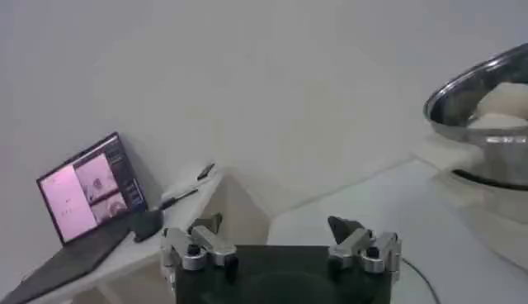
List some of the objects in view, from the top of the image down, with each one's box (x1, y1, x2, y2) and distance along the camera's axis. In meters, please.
- metal bowl: [424, 44, 528, 186], 0.430 m
- white foam block: [477, 83, 528, 119], 0.380 m
- white foam block: [468, 113, 528, 129], 0.333 m
- open laptop: [1, 133, 147, 304], 0.865 m
- white foam block: [411, 133, 483, 170], 0.322 m
- black pen: [158, 188, 198, 211], 0.737 m
- black computer mouse: [130, 210, 163, 243], 0.609 m

